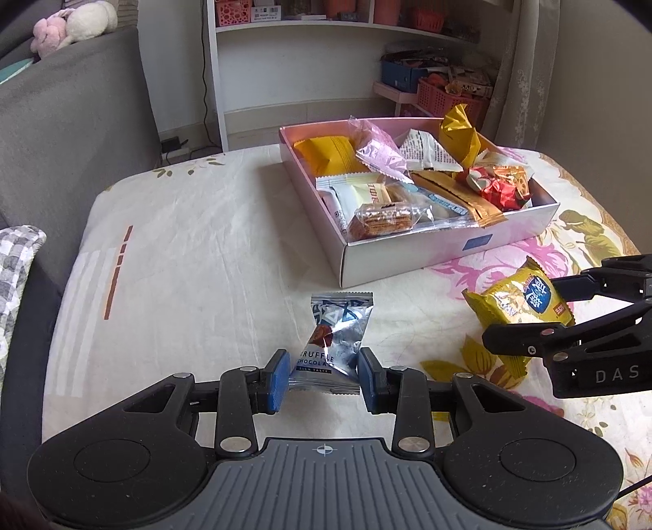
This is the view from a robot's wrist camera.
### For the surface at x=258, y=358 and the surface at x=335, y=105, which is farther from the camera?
the surface at x=335, y=105

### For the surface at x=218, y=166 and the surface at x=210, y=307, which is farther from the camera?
the surface at x=218, y=166

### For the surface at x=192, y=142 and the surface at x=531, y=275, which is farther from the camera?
the surface at x=192, y=142

